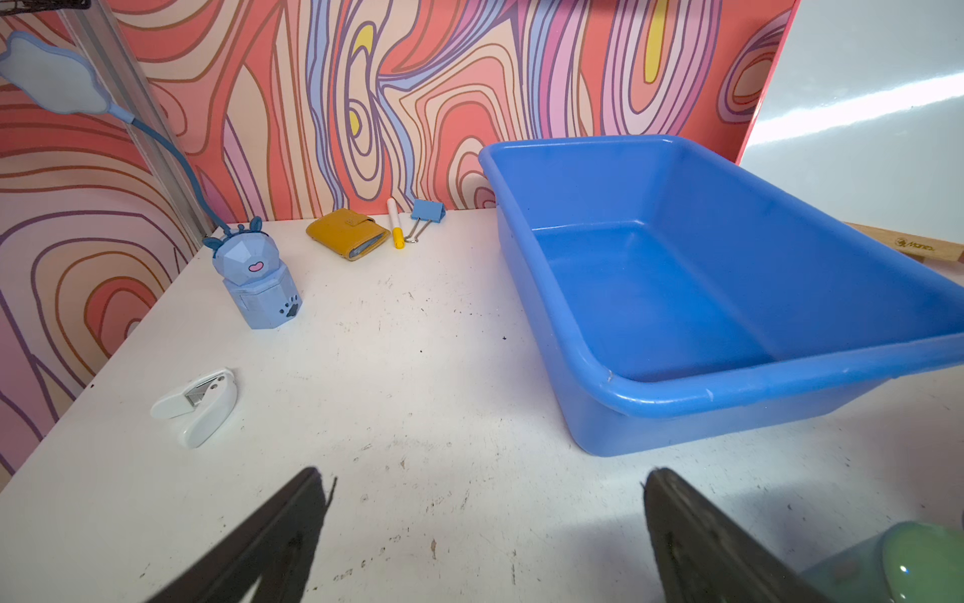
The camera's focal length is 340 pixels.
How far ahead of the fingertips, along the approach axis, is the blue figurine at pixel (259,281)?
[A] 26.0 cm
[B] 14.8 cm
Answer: [A] 26.0 cm
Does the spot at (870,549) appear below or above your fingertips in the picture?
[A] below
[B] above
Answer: [A] below
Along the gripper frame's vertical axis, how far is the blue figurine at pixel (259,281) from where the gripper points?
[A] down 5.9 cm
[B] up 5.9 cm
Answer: [A] down 5.9 cm
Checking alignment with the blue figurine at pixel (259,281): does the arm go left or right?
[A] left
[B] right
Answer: [A] left
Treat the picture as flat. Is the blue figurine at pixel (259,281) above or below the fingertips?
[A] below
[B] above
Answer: [B] above
